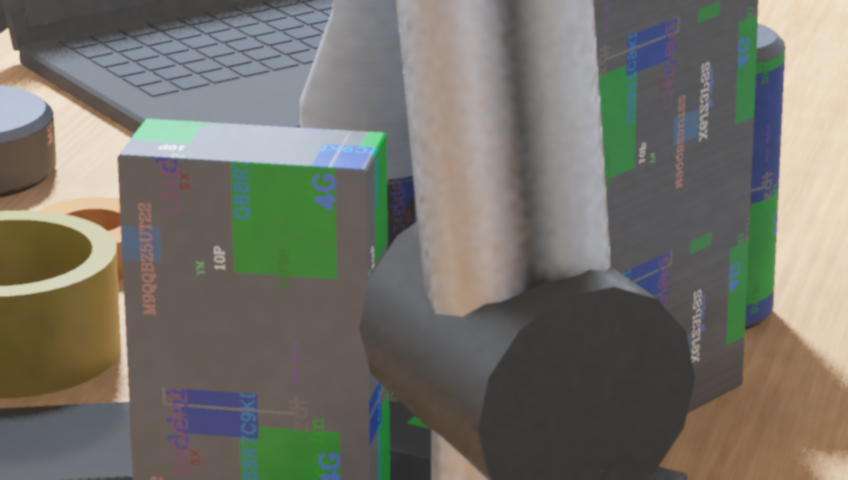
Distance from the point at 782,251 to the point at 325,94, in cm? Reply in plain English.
~31.7 cm

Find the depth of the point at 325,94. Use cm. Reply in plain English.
The point at 325,94 sits about 114.7 cm away.

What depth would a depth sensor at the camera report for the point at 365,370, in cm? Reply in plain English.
Close to 102.7 cm.

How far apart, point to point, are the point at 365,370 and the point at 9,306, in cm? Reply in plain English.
Close to 24.2 cm.

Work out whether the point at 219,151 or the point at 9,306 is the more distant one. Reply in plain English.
The point at 9,306 is farther.

